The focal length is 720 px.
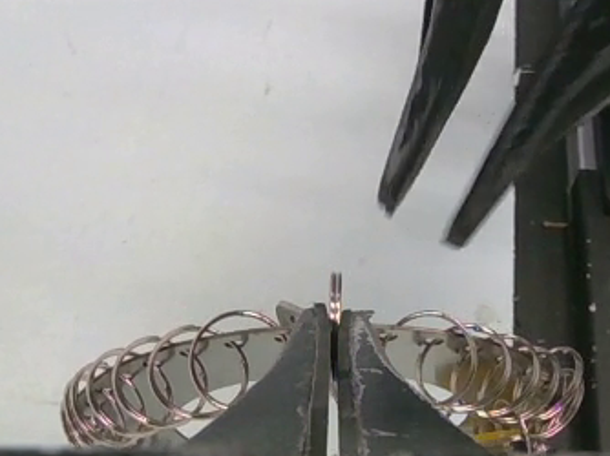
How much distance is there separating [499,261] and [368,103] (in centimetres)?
14.0

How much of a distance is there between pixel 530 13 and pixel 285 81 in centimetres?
19.8

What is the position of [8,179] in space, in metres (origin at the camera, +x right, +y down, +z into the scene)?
(-0.174, -0.028, 0.428)

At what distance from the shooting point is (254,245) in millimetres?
403

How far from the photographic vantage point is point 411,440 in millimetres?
82

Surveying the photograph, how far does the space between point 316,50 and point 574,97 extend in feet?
1.19

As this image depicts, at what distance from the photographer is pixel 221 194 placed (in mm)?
423

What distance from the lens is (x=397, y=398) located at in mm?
96

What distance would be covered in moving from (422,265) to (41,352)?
0.678 feet

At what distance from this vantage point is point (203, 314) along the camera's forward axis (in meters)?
0.38

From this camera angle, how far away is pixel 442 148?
1.475ft

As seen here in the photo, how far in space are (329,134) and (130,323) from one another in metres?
0.17

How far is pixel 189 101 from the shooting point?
1.527 feet

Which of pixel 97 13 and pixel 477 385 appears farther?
pixel 97 13

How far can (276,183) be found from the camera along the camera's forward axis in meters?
0.43

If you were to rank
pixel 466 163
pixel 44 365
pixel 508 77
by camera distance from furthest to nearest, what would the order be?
pixel 508 77 > pixel 466 163 > pixel 44 365

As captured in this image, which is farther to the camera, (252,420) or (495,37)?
(495,37)

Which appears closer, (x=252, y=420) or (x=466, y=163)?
(x=252, y=420)

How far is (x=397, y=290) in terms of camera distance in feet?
1.28

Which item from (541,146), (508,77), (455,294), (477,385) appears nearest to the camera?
(541,146)

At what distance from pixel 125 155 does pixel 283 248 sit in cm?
11.8

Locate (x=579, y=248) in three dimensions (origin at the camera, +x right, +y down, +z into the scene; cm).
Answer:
(16.2, 1.2, 41.1)

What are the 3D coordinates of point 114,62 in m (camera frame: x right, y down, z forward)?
(-0.127, -0.110, 0.485)
